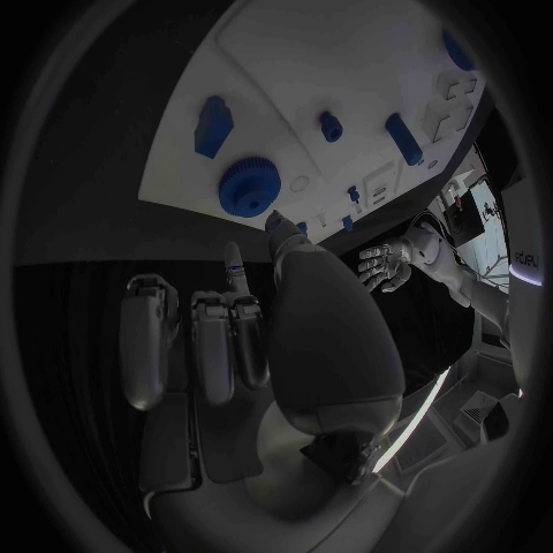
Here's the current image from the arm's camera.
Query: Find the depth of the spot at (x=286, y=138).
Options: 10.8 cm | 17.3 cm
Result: 10.8 cm
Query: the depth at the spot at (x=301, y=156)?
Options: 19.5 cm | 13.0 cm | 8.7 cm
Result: 13.0 cm
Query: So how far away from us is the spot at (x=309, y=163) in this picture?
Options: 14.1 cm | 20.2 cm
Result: 14.1 cm
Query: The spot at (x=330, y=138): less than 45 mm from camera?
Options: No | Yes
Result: No
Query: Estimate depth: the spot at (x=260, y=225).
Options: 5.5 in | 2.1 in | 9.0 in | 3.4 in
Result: 9.0 in
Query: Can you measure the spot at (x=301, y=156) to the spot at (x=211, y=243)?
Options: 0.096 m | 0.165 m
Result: 0.165 m
